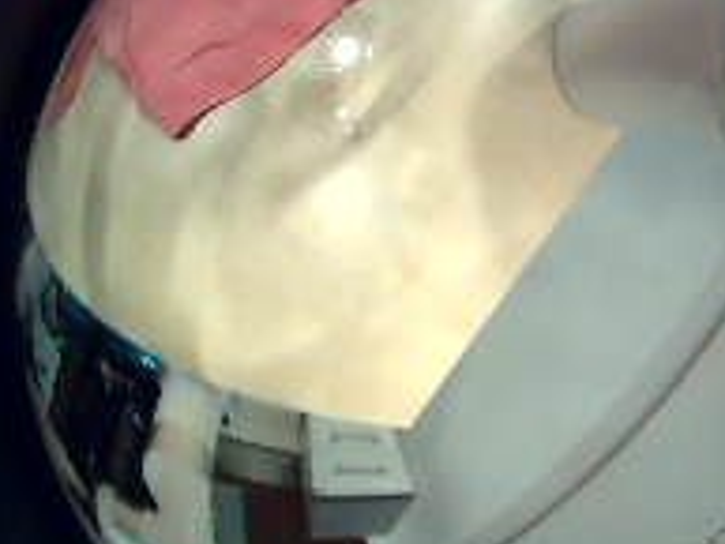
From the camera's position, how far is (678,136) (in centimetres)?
39.7

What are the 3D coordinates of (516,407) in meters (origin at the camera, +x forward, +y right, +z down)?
(0.712, 0.417, 0.421)

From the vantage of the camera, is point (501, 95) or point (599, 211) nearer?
point (501, 95)

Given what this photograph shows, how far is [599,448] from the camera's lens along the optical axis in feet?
1.449

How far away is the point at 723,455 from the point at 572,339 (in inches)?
19.18

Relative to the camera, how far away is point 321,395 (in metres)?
0.406

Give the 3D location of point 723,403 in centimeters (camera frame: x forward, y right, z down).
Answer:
(19.3, 63.2, 28.9)

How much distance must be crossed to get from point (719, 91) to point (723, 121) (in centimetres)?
2.8

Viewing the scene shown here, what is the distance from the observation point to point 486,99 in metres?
0.243

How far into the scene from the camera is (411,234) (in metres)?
0.309

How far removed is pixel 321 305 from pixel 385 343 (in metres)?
0.095

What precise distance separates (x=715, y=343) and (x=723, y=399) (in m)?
0.128

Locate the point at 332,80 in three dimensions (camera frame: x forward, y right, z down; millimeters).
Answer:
(243, -44, -167)

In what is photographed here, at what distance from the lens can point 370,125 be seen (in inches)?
10.27

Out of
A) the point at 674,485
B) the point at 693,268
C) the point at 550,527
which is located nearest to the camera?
the point at 674,485

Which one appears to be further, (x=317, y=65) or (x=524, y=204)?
(x=524, y=204)

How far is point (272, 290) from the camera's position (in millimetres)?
333

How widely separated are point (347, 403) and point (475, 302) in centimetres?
23.8

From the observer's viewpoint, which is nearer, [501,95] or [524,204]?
[501,95]

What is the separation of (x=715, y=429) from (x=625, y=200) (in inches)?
26.39

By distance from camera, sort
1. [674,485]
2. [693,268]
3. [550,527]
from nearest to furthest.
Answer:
[674,485] → [693,268] → [550,527]

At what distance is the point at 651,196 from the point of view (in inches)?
18.04

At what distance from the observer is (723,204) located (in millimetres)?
262
